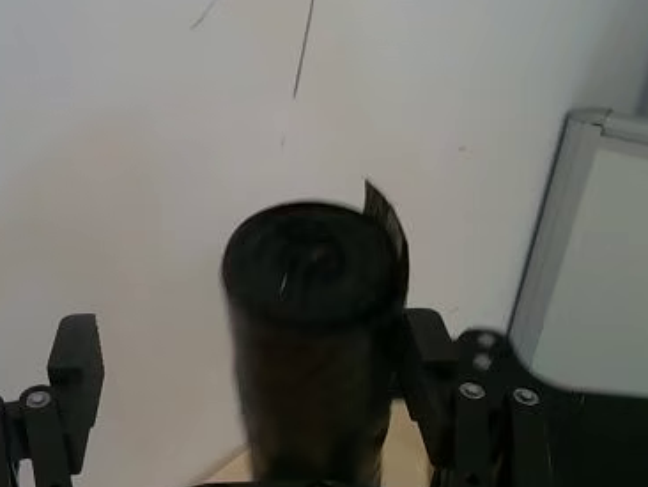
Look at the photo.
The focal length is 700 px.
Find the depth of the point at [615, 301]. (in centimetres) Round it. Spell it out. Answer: Seventy-two centimetres.
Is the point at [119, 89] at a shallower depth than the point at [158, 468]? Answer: Yes.
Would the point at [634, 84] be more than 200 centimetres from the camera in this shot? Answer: No.
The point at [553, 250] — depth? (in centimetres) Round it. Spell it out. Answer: Seventy-four centimetres.
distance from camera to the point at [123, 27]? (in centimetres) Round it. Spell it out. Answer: Twenty-five centimetres.
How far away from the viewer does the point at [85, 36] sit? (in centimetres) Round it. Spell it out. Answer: Twenty-four centimetres.
